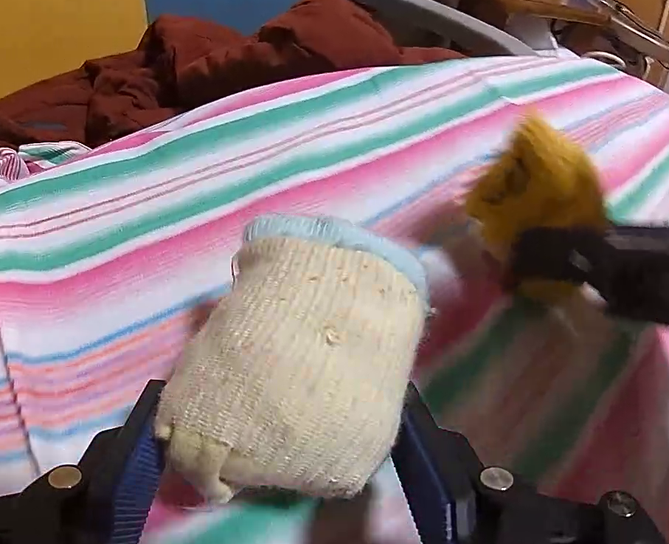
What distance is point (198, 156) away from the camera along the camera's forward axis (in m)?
0.227

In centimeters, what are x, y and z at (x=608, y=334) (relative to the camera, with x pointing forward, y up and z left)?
(17.3, -2.7, -12.2)

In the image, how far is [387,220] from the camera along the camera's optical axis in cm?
21.1

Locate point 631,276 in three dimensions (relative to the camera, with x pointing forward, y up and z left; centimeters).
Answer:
(9.3, -0.1, -7.3)

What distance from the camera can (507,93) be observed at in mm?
322

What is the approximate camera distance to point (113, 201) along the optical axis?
0.197 metres

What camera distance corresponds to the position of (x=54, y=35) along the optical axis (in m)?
0.521

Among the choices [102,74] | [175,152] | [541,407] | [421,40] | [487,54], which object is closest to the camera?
[541,407]

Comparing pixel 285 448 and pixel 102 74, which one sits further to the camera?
pixel 102 74

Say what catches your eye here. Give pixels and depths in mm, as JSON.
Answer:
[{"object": "yellow sock", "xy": [540, 187], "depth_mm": 155}, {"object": "rolled cream sock", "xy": [299, 365], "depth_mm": 92}, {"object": "dark red jacket", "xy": [156, 77], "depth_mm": 484}]

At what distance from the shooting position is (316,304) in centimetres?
10.1

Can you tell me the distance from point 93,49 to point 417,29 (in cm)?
51.9

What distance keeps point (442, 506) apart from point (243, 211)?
0.527ft

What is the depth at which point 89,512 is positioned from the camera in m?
0.061

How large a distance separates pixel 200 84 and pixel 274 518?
0.413 m

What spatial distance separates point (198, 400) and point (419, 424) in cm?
4.8

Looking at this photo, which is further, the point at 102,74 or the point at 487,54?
the point at 487,54

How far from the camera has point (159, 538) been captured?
3.98 inches
